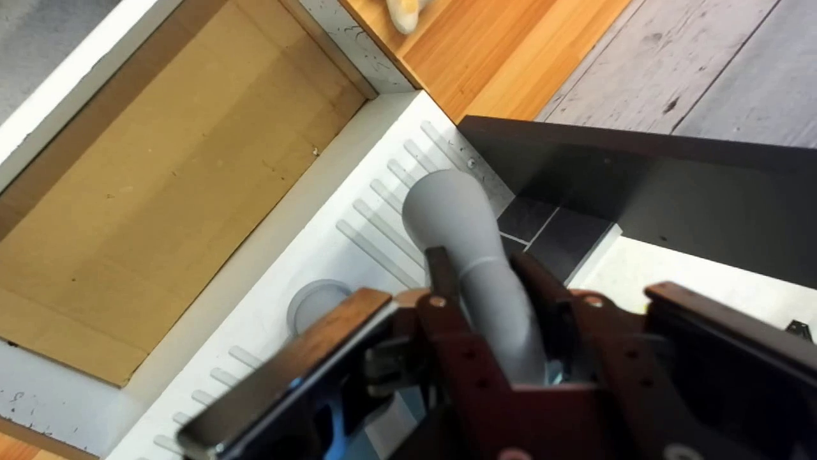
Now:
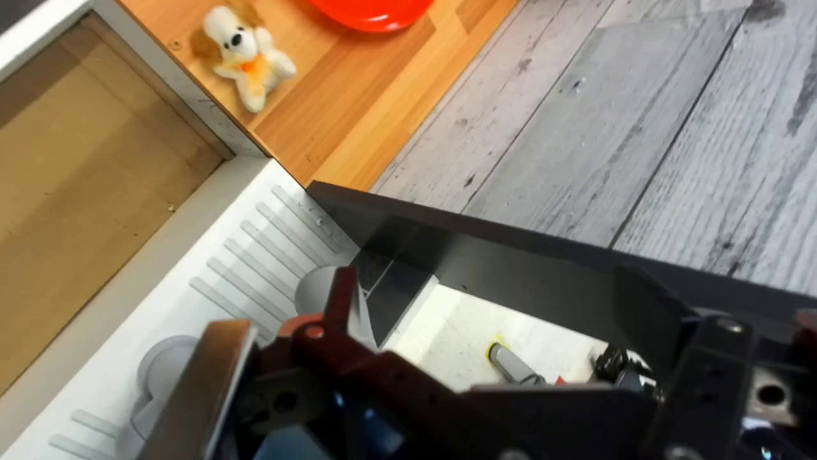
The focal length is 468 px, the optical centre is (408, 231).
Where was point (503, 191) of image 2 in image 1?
[728, 114]
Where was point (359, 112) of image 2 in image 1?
[521, 32]
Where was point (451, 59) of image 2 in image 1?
out of view
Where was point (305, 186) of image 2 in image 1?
[456, 123]
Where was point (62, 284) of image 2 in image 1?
[219, 225]
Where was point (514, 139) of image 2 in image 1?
[740, 47]
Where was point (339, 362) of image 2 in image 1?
on the gripper
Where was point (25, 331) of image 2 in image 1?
[189, 269]
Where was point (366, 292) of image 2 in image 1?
[525, 244]
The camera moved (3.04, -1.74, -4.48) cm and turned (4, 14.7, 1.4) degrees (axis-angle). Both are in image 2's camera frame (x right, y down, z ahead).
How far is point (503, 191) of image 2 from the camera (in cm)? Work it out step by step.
Same point in image 1: (728, 114)
Lens distortion: small
Corrected for the turn = (728, 114) rotated by (-4, -14.7, -1.4) degrees = (570, 155)
Disparity in x = 570 − 503 = 67 px
Pixels from centre = 570 − 408 = 162 px
Depth = (focal length × move right − pixels from centre × move ahead) / disparity = (468 × 3.04 − 162 × (-4.48)) / 67 = (1422.72 − (-725.76)) / 67 = 2148.48 / 67 = 32.1 cm
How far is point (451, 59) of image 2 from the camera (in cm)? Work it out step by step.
Same point in image 1: out of view, so can't triangulate
Depth by eye ≈ 45.5 cm
